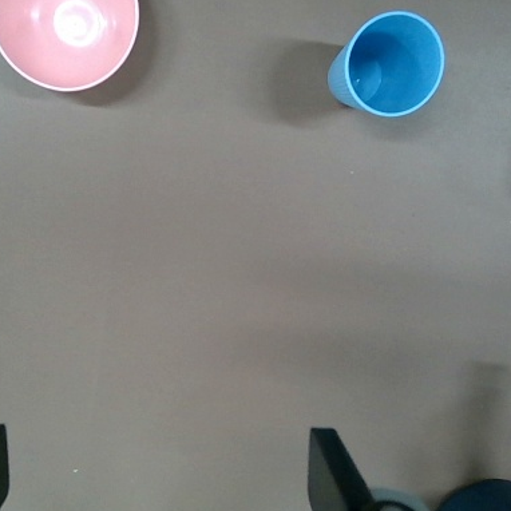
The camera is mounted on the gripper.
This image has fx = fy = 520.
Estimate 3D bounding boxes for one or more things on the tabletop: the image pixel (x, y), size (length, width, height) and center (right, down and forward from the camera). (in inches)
- blue cup: [392, 66], [3.5, 3.2, 3.9], [4.3, -6.8, 19.4] in

